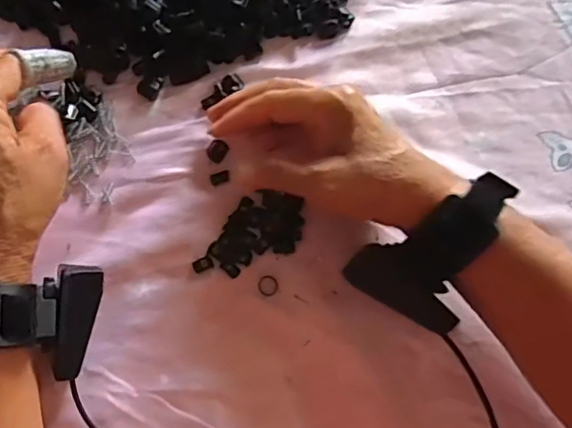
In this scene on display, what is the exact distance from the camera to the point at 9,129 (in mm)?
286

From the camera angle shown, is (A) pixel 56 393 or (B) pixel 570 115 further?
(B) pixel 570 115

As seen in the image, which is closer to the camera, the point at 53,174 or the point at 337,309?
the point at 53,174

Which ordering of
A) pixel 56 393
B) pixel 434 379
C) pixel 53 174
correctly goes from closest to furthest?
pixel 53 174 < pixel 56 393 < pixel 434 379

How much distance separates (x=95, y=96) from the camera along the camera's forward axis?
0.382 meters

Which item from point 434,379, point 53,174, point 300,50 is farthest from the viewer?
point 300,50

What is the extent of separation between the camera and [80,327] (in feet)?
1.013

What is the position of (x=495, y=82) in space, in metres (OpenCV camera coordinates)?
(0.148, -0.093, 0.428)

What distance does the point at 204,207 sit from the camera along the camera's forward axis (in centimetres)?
37.1

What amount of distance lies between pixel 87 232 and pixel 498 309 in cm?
26.7

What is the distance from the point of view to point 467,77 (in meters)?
0.425

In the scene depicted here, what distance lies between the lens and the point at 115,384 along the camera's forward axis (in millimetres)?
330

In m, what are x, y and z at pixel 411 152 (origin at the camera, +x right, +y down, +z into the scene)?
(0.071, -0.034, 0.330)

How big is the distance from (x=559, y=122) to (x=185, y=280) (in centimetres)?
29.2

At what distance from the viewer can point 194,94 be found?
394 mm

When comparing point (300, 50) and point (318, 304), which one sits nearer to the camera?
point (318, 304)

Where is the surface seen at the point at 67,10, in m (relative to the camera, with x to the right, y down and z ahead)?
(-0.162, -0.150, 0.387)

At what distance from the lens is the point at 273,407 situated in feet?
1.111

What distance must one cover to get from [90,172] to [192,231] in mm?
86

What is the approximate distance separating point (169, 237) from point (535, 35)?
307 millimetres

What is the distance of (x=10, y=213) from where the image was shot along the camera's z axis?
269 mm

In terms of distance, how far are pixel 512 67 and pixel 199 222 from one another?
0.257 m

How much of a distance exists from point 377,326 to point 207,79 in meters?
0.214
